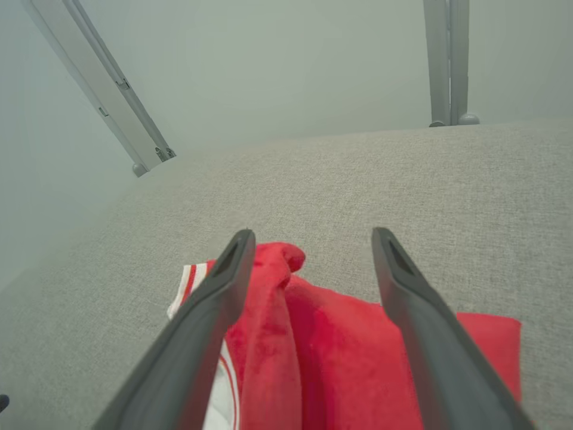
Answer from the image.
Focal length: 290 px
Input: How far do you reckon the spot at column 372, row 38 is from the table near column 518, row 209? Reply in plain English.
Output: About 51.9 cm.
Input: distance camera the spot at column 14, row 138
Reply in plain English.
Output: 79.8 cm.
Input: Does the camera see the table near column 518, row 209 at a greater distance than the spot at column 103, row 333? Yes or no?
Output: No.
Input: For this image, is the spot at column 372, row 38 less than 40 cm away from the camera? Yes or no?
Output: No.
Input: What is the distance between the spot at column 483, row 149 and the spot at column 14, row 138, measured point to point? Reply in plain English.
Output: That's roughly 106.7 cm.
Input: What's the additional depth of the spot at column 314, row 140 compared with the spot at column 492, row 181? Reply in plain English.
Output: Close to 23.0 cm.
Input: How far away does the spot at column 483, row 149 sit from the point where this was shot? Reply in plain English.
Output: I'd estimate 28.5 cm.
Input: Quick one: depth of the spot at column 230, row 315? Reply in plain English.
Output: Maybe 8.4 cm.
